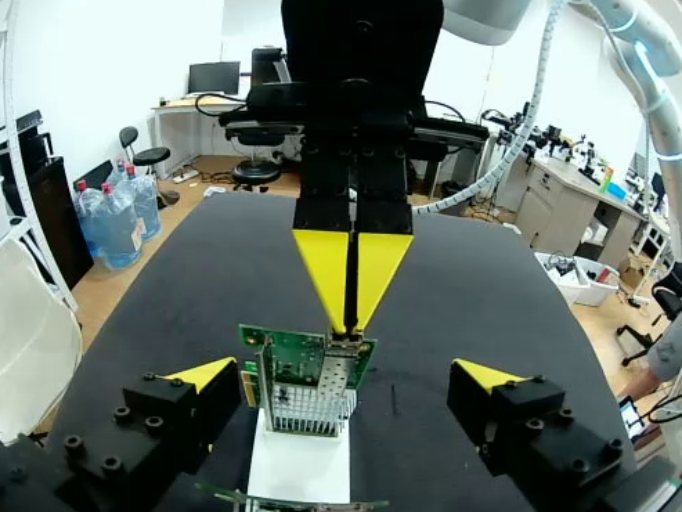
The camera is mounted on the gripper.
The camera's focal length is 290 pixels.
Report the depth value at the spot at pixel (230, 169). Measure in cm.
269.0 cm
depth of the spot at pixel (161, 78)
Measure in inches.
76.5 in
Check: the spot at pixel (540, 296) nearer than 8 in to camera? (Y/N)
N
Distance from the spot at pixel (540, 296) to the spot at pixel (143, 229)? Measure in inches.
77.0 in
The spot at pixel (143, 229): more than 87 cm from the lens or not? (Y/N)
Y
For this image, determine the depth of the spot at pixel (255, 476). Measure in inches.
6.9 in
